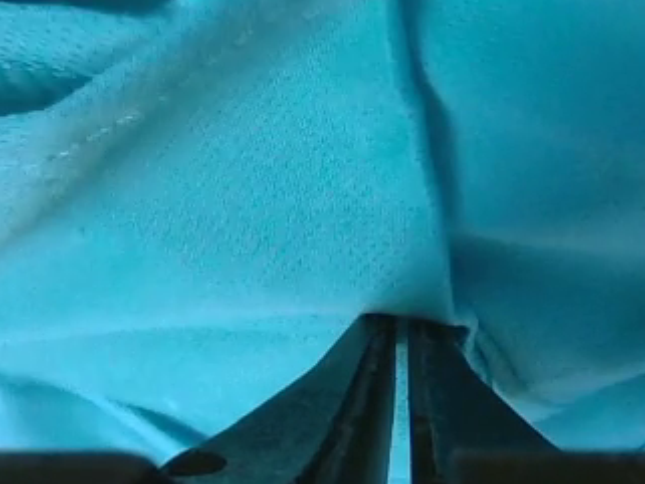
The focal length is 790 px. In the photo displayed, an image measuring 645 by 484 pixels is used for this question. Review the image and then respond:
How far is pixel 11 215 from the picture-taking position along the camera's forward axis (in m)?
0.144

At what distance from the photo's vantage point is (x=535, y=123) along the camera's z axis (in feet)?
0.358

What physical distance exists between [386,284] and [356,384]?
28mm

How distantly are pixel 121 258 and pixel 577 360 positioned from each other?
3.30 inches

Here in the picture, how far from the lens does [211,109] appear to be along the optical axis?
121 mm

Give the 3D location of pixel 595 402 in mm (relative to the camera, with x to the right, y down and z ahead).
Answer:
(54, 32, 151)

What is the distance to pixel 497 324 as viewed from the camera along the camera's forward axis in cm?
14.0

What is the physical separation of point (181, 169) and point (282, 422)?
5.4 centimetres

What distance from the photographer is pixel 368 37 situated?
105 millimetres

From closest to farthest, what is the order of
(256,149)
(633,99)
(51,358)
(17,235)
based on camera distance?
1. (633,99)
2. (256,149)
3. (17,235)
4. (51,358)

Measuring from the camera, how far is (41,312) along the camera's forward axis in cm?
16.3

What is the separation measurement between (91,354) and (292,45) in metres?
0.097

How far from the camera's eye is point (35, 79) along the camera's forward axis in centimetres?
12.4

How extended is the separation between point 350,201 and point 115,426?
109 millimetres

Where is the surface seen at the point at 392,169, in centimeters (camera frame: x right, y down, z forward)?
(1.1, -1.1, 11.9)

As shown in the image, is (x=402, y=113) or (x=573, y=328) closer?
(x=402, y=113)

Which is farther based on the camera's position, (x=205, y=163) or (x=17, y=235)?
(x=17, y=235)

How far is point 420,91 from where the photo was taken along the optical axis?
0.361 feet

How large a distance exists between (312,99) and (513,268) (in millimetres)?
44

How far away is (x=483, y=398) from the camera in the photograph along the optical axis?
0.094 metres

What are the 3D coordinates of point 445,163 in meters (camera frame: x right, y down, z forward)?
(0.019, -0.012, 0.118)

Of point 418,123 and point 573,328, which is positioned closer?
point 418,123

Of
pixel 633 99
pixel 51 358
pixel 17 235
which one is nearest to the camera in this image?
pixel 633 99
